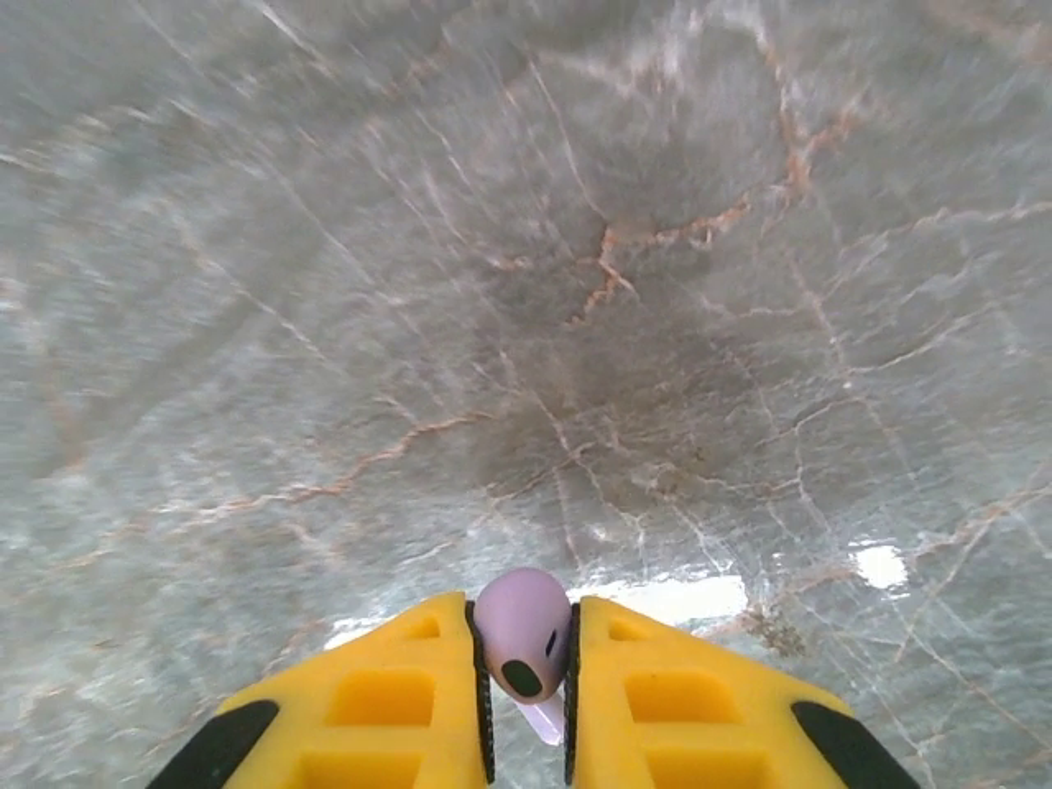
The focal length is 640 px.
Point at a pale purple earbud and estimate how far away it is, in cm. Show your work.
Location: (523, 607)
Edges: (521, 569), (521, 702)
Size in the image = 702 - 569 = 133 px
Physical size ≈ 1.7 cm
Distance = focal length * physical size / size in the image = 640 * 1.7 / 133 = 8.2 cm
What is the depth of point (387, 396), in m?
0.112
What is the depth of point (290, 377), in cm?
11.4
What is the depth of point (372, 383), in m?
0.112
